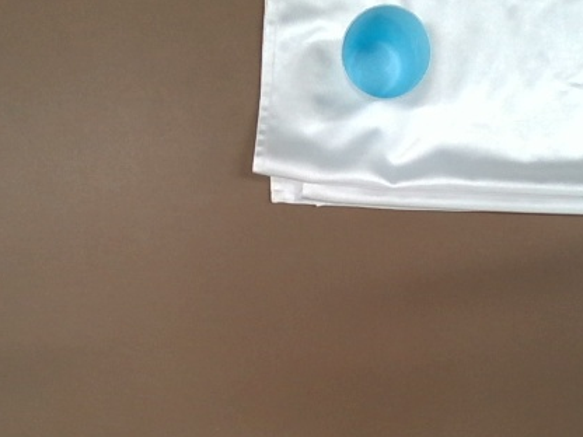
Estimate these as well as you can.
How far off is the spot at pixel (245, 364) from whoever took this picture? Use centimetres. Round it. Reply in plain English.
It's 58 centimeters away.
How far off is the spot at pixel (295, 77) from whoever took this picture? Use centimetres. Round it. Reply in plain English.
It's 55 centimeters away.
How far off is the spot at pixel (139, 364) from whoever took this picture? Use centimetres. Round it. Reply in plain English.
It's 58 centimeters away.
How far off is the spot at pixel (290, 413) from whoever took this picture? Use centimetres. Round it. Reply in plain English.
It's 58 centimeters away.
